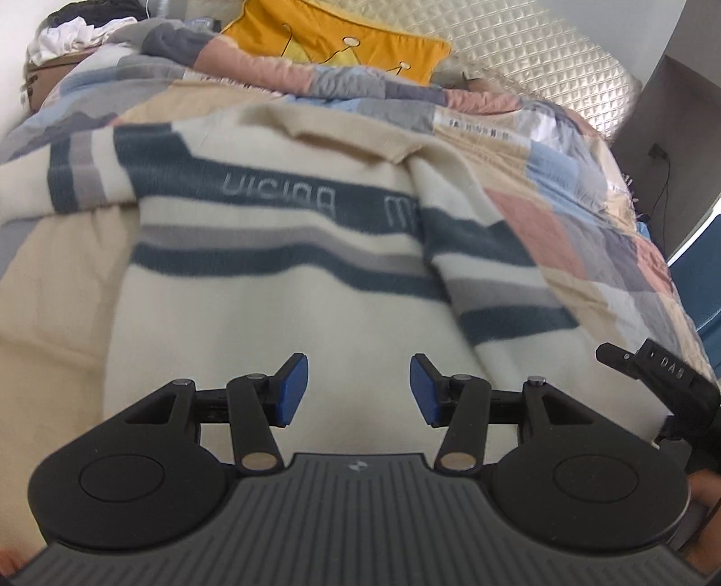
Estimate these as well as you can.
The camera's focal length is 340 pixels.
- At which pixel can you see the patchwork quilt, and how far away, in mm?
- (x=563, y=217), 624mm
- What is the distance between the camera and the quilted cream headboard at (x=541, y=58)? No need to be exact.
- It's about 898mm away.
- Work out how far the point at (x=581, y=167) is from the yellow pillow at (x=334, y=40). No need to be exact.
- About 764mm.
- I need the depth offset of the point at (x=538, y=143) relative to the point at (x=100, y=410), please. No need to be exact.
- Depth difference is 527mm.
